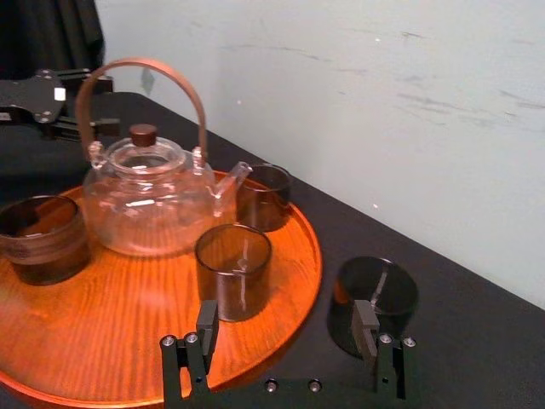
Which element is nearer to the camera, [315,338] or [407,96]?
[315,338]

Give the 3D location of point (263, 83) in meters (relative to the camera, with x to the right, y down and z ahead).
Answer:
(-0.017, -0.203, 0.537)

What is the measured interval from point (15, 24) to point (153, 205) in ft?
3.13

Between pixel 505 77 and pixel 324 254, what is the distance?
247 mm

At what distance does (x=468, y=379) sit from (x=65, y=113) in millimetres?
469

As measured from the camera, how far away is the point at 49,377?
24.0 centimetres

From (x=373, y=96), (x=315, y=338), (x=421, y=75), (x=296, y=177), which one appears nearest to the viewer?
(x=315, y=338)

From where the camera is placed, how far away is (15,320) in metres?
0.28

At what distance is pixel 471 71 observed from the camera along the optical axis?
0.32 metres

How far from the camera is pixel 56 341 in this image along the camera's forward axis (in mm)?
265

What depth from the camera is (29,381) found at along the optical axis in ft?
0.78

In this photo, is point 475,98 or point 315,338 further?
point 475,98

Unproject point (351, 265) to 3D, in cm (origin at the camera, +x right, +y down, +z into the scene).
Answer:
(6.7, 4.9, 29.2)

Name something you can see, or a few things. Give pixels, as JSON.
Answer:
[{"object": "glass", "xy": [375, 299]}]

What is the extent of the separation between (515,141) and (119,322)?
0.40 m

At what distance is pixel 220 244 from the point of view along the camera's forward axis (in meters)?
0.31

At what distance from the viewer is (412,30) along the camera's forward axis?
34.8 centimetres

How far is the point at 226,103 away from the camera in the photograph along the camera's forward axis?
2.065 feet
